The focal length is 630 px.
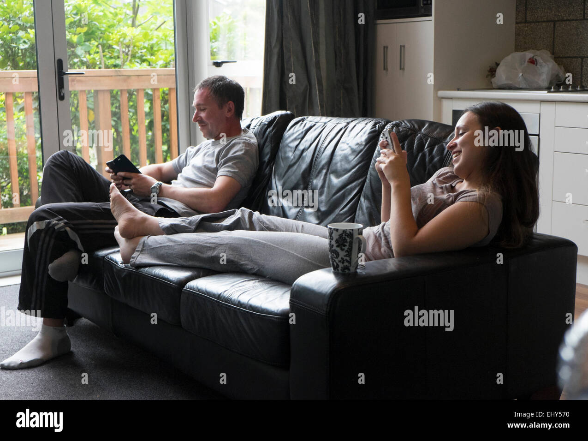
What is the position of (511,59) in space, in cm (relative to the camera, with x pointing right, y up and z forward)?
(129, 96, 377)

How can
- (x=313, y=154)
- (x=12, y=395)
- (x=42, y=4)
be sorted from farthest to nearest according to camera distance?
(x=42, y=4) > (x=313, y=154) > (x=12, y=395)

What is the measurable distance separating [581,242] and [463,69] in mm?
1299

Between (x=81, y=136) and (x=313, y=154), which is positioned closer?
(x=313, y=154)

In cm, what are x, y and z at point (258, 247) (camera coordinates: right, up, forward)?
(-11, -8, 197)

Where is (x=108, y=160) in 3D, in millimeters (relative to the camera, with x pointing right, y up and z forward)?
(-1132, 367, 3865)

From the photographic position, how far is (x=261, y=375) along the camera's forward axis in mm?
1677

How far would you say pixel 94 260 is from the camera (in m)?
2.36

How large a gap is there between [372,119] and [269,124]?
526mm

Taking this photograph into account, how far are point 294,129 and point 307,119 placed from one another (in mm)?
80

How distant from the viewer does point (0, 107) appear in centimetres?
345

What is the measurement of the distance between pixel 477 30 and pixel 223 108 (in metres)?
1.98

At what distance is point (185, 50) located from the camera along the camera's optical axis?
158 inches

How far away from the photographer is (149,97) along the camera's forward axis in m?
3.95

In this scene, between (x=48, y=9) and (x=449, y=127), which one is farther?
(x=48, y=9)

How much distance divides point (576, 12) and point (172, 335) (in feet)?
9.93

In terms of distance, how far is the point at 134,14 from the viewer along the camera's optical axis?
3750 millimetres

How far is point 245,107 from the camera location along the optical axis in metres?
4.12

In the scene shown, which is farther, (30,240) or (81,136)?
(81,136)

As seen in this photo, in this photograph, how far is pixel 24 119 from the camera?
3507 mm

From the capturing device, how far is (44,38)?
11.3 feet

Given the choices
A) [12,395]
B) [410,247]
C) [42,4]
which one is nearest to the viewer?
[410,247]
